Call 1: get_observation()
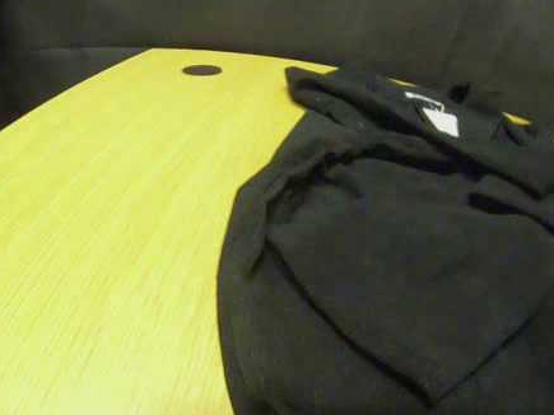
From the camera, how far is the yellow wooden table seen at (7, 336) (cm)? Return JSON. {"answer_cm": 16}
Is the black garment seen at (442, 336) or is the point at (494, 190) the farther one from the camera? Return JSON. {"answer": "point at (494, 190)"}
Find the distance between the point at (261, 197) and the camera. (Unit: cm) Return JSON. {"answer_cm": 25}
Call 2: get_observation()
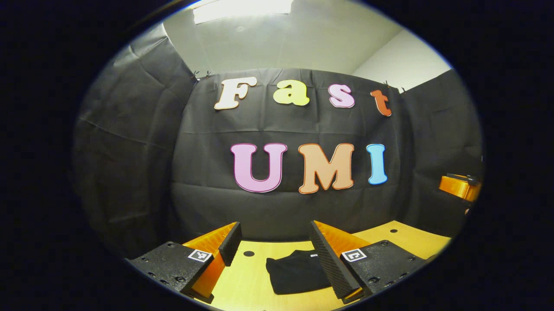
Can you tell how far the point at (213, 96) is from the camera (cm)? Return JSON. {"answer_cm": 79}
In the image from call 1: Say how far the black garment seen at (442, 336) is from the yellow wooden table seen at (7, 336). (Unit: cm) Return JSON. {"answer_cm": 22}
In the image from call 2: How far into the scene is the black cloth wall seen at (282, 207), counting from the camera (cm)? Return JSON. {"answer_cm": 65}
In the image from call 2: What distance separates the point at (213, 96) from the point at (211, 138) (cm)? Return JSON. {"answer_cm": 36}
